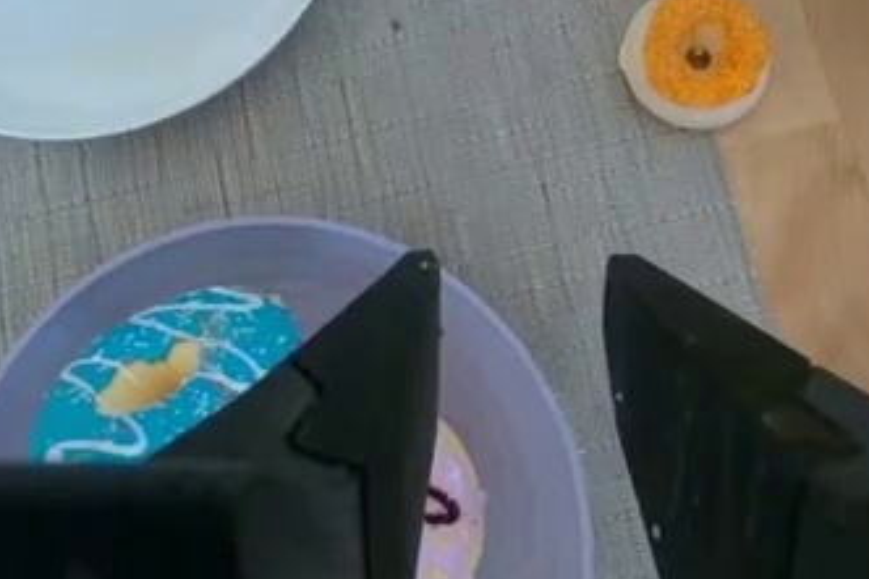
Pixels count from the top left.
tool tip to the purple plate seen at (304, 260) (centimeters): 18.5
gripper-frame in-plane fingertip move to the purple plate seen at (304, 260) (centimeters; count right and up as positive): -5.9, -7.2
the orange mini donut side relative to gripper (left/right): right
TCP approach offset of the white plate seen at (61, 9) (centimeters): 22.7
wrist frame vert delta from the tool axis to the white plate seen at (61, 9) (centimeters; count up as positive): 0.1
